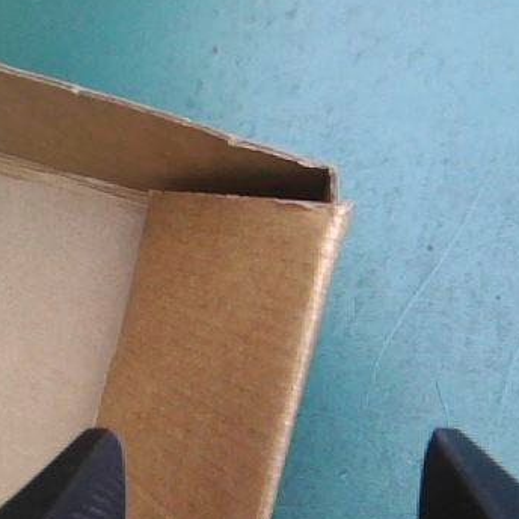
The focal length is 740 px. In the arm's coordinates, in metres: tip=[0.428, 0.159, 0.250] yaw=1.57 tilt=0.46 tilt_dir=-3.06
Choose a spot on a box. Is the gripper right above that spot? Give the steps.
Box: at (27, 260)
Spot straight below the gripper: (272, 446)
Gap right in the image ≈ -0.098 m
Gap up in the image ≈ 0.056 m
Image right, in the arm's axes = (cos(yaw), sin(yaw)) = (cos(1.57), sin(1.57)) = (0.001, 1.000)
Image up, in the arm's axes = (-sin(yaw), cos(yaw)) = (-1.000, 0.001)
Move = gap right × image right + gap up × image up = -0.098 × (0.001, 1.000) + 0.056 × (-1.000, 0.001) = (-0.056, -0.098) m
New position = tip + move = (0.428, 0.159) + (-0.056, -0.098) = (0.372, 0.061) m
Length of the move = √((-0.056)² + (-0.098)²) = 0.113 m
Lined up (within 0.02 m)? 0.113 ≥ 0.02, so no
